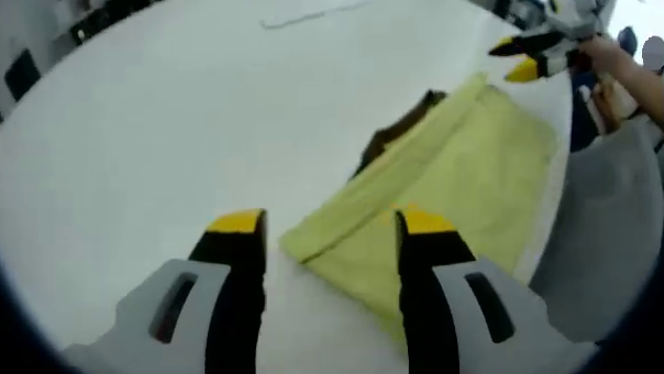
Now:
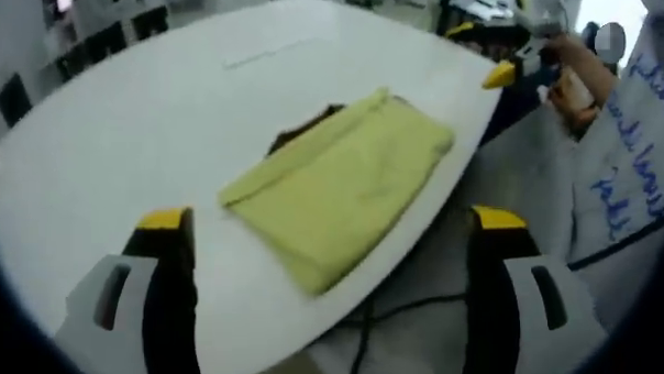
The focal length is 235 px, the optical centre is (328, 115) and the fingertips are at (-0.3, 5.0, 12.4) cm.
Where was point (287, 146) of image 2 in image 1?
[389, 152]
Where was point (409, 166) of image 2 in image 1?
[526, 179]
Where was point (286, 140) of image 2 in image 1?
[385, 141]
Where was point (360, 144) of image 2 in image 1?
[472, 147]
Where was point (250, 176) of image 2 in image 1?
[339, 208]
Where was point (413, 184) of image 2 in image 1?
[532, 203]
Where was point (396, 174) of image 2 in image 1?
[516, 190]
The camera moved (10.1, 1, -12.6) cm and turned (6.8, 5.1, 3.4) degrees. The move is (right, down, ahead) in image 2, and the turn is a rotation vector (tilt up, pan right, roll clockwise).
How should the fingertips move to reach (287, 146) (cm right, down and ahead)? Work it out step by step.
In image 1: (389, 152)
Lens distortion: small
Corrected for the turn = (389, 152) rotated by (-6.8, -5.1, -3.4) degrees = (371, 177)
Parallax in x = 371 − 287 = 84 px
Pixels from centre = 371 − 328 = 43 px
Depth = (focal length × move right − pixels from centre × move ahead) / parallax = (235 × 10.1 − 43 × (-12.6)) / 84 = (2373.5 − (-541.8)) / 84 = 2915.3 / 84 = 34.7 cm
Right of the camera ≈ -6.1 cm
Down from the camera ≈ 4.8 cm
Offset = (right, down, depth) − fingertips = (-6.1, 4.8, 34.7) − (-0.3, 5.0, 12.4) = (-5.8, -0.2, 22.3) cm
Would closing now pinch that exact spot? no
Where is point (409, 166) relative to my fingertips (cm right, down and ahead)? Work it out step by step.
In image 1: (526, 179)
Lens distortion: too large to triangulate
Depth by eye ≈ 33.4 cm
Right of the camera ≈ 12.3 cm
Down from the camera ≈ 7.8 cm
Offset = (right, down, depth) − fingertips = (12.3, 7.8, 33.4) − (-0.3, 5.0, 12.4) = (12.6, 2.8, 21.0) cm
Would closing now pinch that exact spot? no
